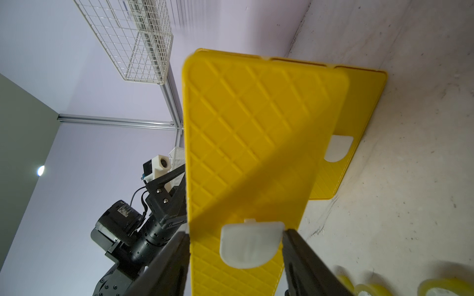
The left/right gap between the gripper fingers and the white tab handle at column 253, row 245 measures 0.4 inches right.
